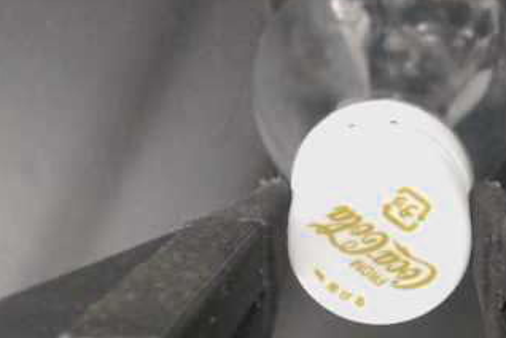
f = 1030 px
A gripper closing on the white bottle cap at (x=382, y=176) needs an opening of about 0.026 metres.
